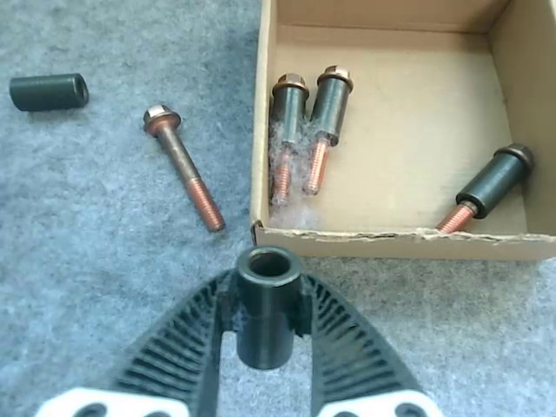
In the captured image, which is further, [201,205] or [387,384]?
[201,205]

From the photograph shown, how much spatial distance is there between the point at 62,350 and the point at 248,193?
4.48 inches

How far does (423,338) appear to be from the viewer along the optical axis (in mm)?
190

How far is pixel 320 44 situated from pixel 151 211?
0.145 m

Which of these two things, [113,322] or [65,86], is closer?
[113,322]

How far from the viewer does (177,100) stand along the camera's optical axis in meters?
0.229

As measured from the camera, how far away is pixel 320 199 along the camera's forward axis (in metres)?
0.210

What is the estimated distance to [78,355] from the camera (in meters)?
0.178

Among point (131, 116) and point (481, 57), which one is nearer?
point (131, 116)

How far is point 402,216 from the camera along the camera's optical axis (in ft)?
0.689

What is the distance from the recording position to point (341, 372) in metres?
0.085

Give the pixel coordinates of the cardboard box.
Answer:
(382, 233)

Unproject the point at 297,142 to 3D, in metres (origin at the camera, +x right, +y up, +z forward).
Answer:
(0.005, 0.034, 0.201)

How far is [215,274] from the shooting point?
194 mm

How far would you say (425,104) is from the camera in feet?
0.773

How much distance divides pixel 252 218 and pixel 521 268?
0.148 metres

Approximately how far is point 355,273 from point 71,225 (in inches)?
5.75

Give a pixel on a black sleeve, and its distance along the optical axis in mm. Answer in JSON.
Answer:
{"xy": [265, 326], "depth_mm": 114}

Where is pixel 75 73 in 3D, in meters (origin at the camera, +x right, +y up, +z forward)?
(-0.116, 0.074, 0.214)
